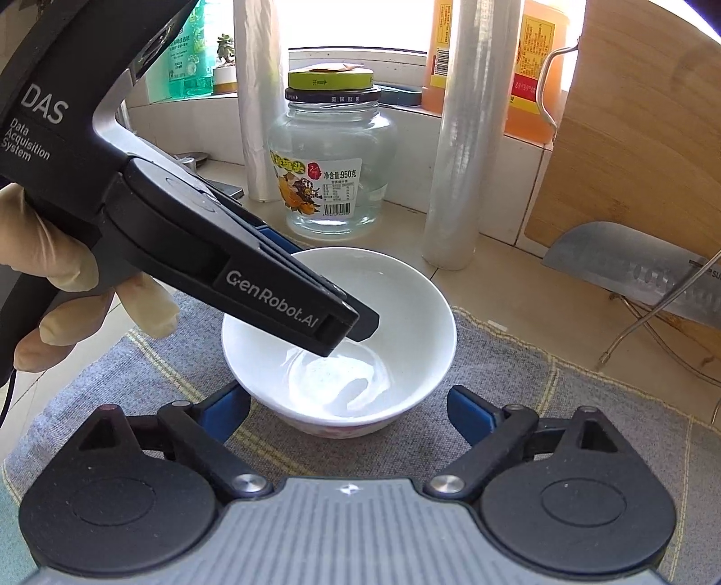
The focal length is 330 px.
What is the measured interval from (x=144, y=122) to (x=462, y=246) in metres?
0.652

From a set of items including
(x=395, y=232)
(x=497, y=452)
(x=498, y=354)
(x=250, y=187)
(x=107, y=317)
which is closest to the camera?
(x=497, y=452)

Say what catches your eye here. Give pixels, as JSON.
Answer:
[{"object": "glass jar", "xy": [331, 162]}, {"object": "gray cloth mat", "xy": [541, 405]}, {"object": "white bowl", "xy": [340, 342]}]

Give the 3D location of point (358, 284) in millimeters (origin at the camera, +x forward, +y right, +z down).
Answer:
(194, 6, -14)

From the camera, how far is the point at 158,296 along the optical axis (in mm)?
115

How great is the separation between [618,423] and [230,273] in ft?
0.798

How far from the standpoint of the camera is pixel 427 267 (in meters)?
0.277

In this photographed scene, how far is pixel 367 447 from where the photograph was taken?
159 mm

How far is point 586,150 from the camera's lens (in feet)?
0.560

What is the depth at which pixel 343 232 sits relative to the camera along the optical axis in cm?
29.7

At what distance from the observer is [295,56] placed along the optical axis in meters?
0.412

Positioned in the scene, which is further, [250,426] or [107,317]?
[107,317]

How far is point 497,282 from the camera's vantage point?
264 millimetres

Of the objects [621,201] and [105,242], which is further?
[621,201]

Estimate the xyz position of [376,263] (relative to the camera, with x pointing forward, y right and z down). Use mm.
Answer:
(188, 16, -25)

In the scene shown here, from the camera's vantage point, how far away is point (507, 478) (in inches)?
2.04

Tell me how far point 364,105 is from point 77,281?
0.240 meters

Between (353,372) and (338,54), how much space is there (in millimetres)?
447
